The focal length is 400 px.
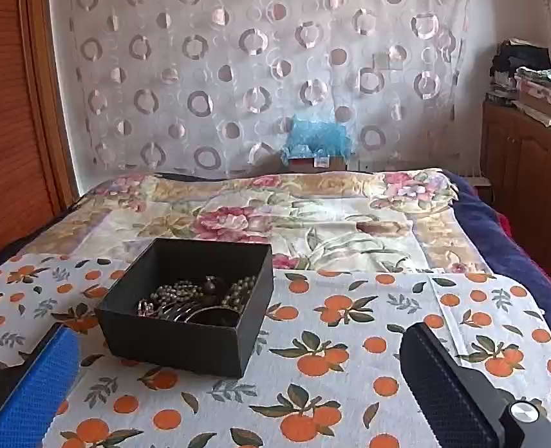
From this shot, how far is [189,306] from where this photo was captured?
36.7 centimetres

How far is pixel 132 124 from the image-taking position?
216.8cm

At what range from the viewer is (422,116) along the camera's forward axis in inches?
79.60

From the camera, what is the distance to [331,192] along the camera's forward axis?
1.412 m

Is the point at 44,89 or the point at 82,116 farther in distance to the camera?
the point at 82,116

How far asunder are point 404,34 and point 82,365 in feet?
6.909

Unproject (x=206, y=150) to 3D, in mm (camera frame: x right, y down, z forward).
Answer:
(-388, -417, 2216)

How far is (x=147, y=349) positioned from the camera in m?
0.311

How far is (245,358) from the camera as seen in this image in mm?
310

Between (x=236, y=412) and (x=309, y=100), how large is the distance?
2.009 m

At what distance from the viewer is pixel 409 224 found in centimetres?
115.9

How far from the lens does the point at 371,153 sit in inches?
84.56

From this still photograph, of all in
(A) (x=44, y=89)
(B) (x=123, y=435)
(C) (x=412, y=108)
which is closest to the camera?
(B) (x=123, y=435)

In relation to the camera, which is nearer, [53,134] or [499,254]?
[499,254]

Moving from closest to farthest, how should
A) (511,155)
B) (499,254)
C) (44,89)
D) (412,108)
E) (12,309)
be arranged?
(12,309)
(499,254)
(44,89)
(511,155)
(412,108)

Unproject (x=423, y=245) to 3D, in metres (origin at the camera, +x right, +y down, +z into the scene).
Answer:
(0.407, 0.060, 1.039)

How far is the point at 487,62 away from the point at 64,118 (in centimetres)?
254.1

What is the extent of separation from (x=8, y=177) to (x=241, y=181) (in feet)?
2.868

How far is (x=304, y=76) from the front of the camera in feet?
6.691

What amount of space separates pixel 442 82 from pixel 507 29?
1.825 ft

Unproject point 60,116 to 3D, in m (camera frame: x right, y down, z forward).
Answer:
(-1.283, -0.651, 2.069)

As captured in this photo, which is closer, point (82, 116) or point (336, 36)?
point (336, 36)

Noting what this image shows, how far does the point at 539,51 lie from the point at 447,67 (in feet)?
1.811
